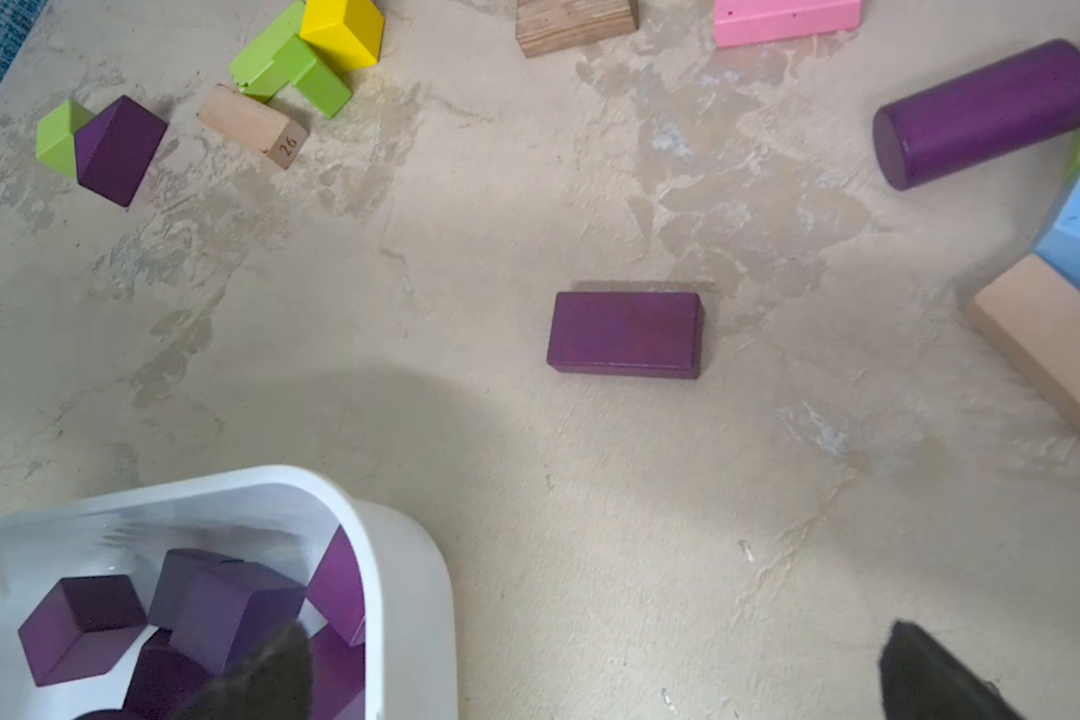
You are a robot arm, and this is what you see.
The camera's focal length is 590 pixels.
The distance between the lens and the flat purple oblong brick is 227 millimetres.
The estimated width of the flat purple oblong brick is 31 millimetres.
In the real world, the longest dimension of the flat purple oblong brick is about 60 millimetres.
